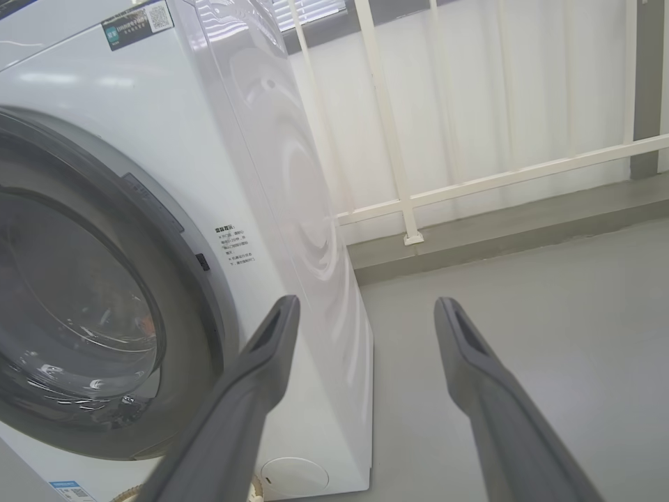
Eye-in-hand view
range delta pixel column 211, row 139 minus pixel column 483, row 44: -803 mm.
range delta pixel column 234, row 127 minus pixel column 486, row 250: -797 mm.
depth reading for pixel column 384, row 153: 1310 mm.
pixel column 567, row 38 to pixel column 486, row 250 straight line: 722 mm.
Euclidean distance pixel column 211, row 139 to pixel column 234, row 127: 38 mm.
